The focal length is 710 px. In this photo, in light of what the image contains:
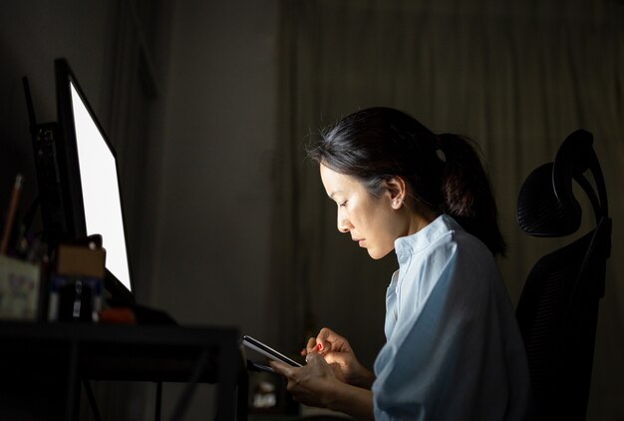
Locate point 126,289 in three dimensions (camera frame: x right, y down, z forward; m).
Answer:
(-0.36, 0.15, 1.39)

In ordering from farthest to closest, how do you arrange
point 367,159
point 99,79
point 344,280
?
point 344,280 → point 99,79 → point 367,159

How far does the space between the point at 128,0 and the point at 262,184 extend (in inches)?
39.8

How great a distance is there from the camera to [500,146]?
322 centimetres

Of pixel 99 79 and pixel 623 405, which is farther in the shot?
pixel 623 405

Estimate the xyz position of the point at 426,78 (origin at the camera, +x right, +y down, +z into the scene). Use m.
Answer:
(0.53, -0.61, 3.28)

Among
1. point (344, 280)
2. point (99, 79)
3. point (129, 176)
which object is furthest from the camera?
point (344, 280)

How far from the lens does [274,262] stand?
301 centimetres

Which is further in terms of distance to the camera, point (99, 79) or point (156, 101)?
point (156, 101)

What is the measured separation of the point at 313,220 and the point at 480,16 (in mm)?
1292

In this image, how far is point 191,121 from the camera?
10.6 ft

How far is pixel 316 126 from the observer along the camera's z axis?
313 centimetres

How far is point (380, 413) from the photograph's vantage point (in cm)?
110

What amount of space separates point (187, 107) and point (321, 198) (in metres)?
0.75

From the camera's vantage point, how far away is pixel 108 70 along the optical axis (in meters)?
2.14

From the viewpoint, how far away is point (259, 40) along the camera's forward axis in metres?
3.32

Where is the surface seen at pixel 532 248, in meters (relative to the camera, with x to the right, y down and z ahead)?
(0.96, 0.17, 3.11)

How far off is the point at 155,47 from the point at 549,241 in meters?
1.95

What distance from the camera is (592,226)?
10.3ft

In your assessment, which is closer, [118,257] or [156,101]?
[118,257]

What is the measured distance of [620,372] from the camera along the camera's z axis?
2.99 meters

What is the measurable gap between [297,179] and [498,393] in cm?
206

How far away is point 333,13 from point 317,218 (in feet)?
3.23
